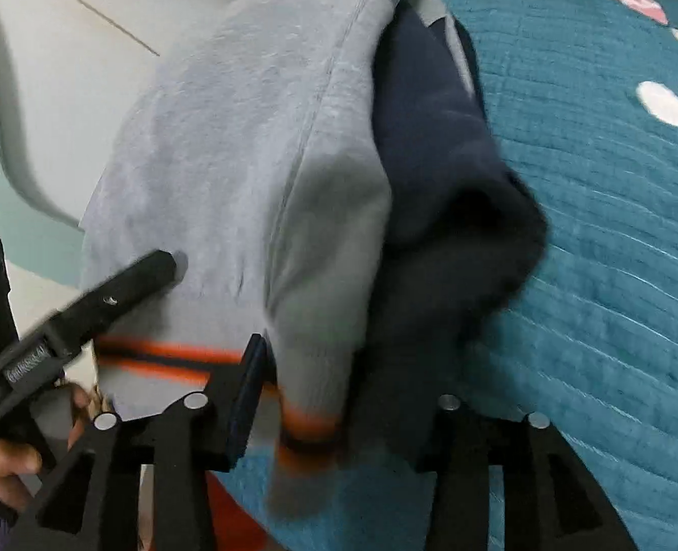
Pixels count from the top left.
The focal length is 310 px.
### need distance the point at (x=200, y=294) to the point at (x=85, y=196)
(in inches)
~16.2 inches

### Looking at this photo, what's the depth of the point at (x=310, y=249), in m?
0.102 metres, roughly.

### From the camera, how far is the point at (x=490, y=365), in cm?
Depth: 13.7 centimetres.

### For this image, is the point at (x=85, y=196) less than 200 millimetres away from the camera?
No

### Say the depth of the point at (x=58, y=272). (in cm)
That's 35.7 centimetres.

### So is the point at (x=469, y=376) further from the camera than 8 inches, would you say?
No

